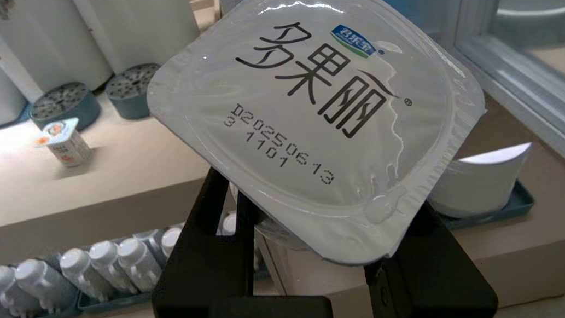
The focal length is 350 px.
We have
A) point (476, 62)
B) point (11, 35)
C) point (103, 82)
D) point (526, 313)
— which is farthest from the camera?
point (526, 313)

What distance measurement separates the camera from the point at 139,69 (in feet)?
2.289

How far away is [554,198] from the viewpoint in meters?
0.952

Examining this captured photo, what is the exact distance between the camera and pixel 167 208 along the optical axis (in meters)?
0.559

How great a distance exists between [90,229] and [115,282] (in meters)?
0.404

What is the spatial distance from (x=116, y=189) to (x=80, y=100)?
0.235m

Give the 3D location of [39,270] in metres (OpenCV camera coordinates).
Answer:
(-0.605, 0.277, 0.875)

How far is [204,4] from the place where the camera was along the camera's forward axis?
0.920 m

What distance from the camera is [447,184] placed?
85.5cm

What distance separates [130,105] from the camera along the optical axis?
2.115 ft

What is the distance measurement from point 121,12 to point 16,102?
335 millimetres

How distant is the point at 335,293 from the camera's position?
878mm

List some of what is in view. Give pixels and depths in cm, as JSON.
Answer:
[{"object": "door", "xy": [539, 108], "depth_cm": 42.7}]

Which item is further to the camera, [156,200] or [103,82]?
[103,82]

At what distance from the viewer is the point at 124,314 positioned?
92.3 centimetres

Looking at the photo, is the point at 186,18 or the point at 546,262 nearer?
the point at 186,18

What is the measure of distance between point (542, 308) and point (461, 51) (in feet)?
3.317

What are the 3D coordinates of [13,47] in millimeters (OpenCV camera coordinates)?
(-497, -207, 636)
